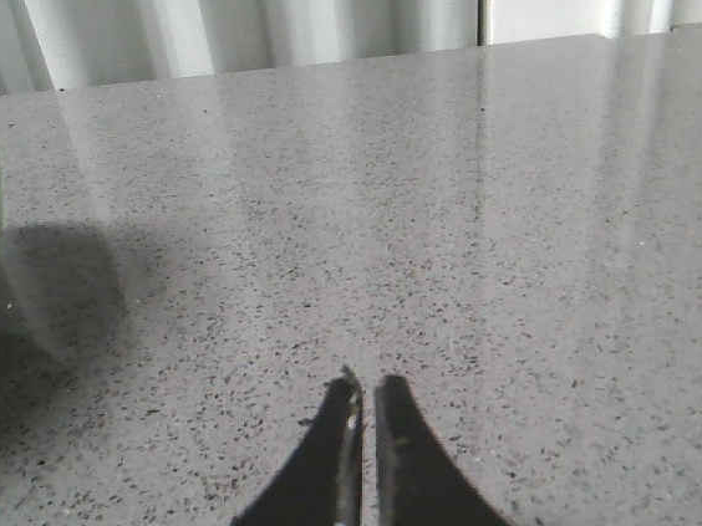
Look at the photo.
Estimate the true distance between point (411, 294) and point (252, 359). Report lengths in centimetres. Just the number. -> 7.3
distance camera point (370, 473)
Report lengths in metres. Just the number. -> 0.094
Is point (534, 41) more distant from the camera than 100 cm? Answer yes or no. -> no
